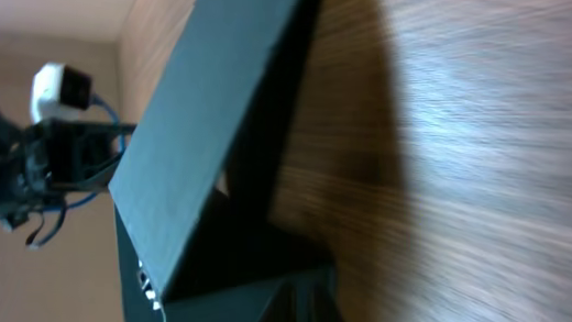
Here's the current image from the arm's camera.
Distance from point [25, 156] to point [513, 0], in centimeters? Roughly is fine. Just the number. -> 39
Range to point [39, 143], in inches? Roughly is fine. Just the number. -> 13
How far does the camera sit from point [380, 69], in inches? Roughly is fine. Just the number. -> 5
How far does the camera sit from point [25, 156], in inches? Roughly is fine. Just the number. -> 13
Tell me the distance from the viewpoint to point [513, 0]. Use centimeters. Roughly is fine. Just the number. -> 9
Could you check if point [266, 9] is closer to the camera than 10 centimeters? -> no
